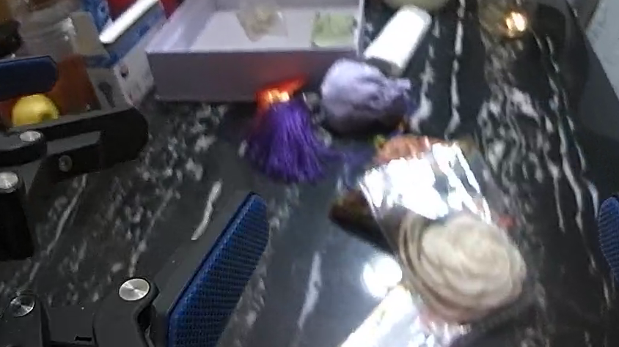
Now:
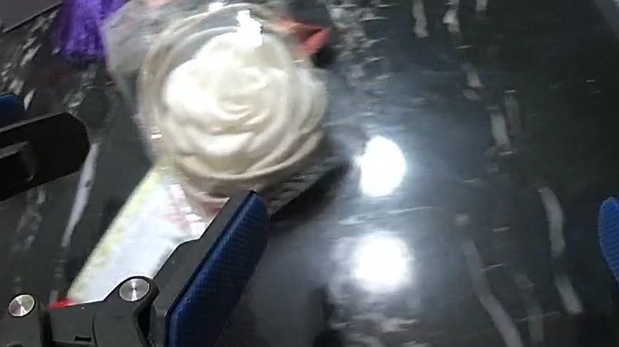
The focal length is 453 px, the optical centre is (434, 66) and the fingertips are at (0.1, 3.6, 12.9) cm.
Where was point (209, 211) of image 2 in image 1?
[449, 323]
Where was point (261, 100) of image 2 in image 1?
[495, 263]
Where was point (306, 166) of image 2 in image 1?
[510, 303]
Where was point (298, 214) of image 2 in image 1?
[495, 329]
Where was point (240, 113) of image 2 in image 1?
[483, 269]
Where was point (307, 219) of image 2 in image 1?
[501, 332]
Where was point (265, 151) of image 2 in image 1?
[496, 294]
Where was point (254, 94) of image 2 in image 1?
[491, 259]
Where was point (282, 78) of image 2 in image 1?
[505, 252]
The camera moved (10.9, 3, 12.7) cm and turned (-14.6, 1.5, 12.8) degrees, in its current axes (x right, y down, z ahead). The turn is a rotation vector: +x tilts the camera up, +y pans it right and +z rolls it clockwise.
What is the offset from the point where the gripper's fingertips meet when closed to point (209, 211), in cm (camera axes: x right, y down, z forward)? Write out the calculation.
Match in image 1: (449, 323)
Lens distortion: too large to triangulate
Depth ~ 13.9 cm
Right of the camera ~ -7.9 cm
Down from the camera ~ 5.1 cm
From the fingertips = (right, down, depth) - fingertips = (-7.9, 5.1, 13.9) - (0.1, 3.6, 12.9) = (-8.0, 1.5, 1.0) cm
Between the fingers? no
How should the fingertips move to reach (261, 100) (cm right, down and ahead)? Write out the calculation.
Match in image 1: (495, 263)
Lens distortion: too large to triangulate
Depth ~ 14.9 cm
Right of the camera ~ -6.0 cm
Down from the camera ~ 1.2 cm
From the fingertips = (right, down, depth) - fingertips = (-6.0, 1.2, 14.9) - (0.1, 3.6, 12.9) = (-6.1, -2.4, 2.0) cm
Between the fingers? no
